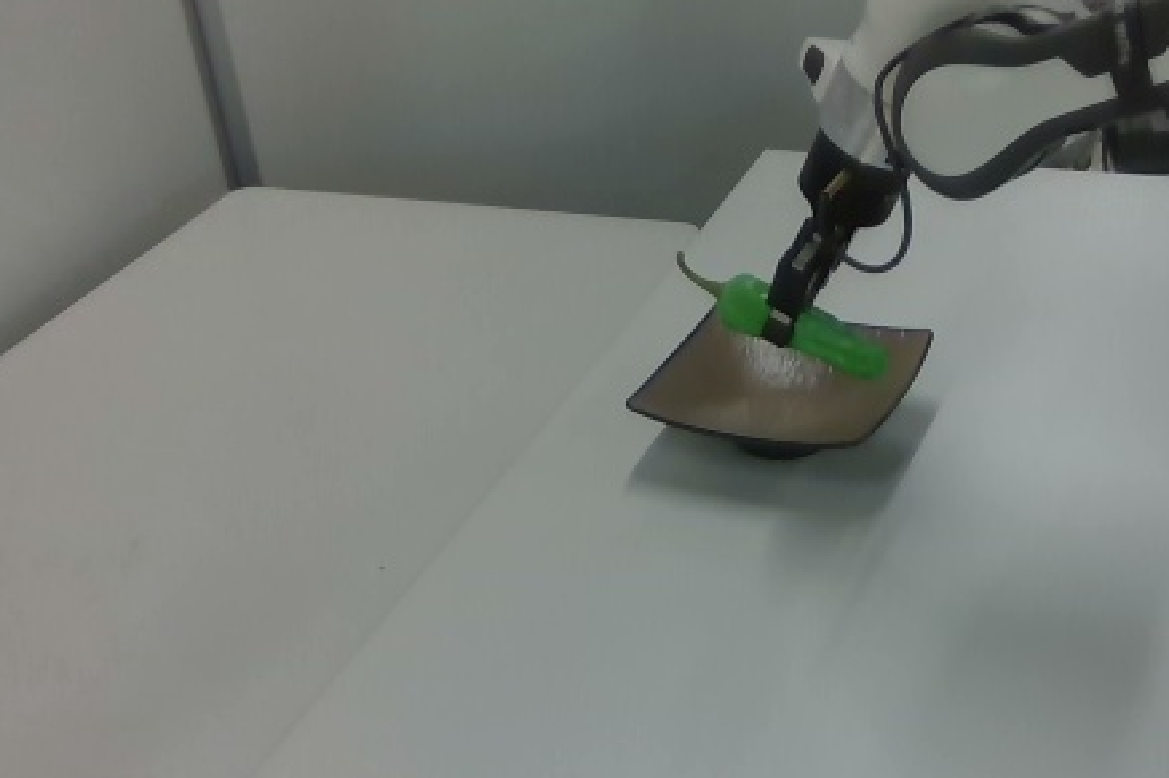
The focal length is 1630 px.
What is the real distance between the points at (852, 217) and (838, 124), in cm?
7.2
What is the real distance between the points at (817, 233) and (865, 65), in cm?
13.4
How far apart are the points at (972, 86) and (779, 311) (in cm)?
31.0
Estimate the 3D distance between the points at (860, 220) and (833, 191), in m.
0.030
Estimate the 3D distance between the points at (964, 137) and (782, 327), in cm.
29.9
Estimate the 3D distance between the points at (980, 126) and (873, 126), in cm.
15.3
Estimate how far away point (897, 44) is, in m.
1.090
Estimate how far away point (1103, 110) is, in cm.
96.0
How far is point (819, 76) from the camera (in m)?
1.179
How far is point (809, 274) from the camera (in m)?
1.195
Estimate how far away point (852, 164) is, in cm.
118.7
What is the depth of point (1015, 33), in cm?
101.4
